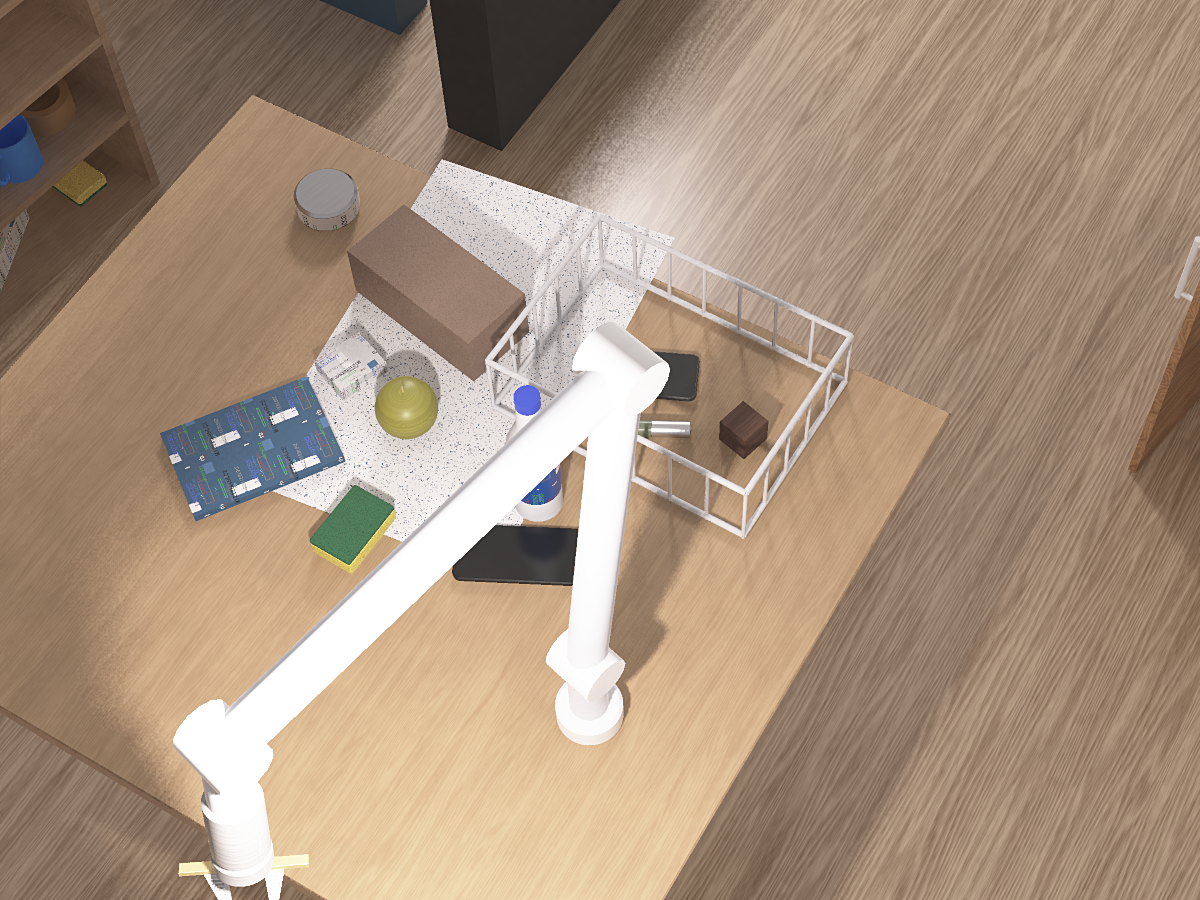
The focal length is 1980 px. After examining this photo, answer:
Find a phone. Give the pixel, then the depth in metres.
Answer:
[521,556], 2.358 metres

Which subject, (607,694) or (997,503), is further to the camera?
(997,503)

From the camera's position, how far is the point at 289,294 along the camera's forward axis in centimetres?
258.2

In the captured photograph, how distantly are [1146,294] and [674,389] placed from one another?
1.28 metres

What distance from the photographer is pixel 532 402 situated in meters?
2.21

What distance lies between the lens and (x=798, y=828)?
293.3 cm

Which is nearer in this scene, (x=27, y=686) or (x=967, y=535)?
(x=27, y=686)

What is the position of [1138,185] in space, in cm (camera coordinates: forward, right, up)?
(354.5, 96.4, 47.3)

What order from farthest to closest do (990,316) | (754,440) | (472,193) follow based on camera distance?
(990,316) > (472,193) > (754,440)

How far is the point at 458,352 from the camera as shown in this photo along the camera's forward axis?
2.47 meters

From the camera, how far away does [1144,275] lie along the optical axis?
3441 millimetres

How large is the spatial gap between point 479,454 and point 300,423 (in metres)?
0.23

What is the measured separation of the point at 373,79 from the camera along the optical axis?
12.251 ft

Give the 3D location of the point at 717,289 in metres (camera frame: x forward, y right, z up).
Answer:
(3.453, 0.205, 0.280)

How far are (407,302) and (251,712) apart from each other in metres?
0.89

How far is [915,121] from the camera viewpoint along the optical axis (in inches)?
143.26

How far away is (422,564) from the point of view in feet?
5.59

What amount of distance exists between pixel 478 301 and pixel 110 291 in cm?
50.8
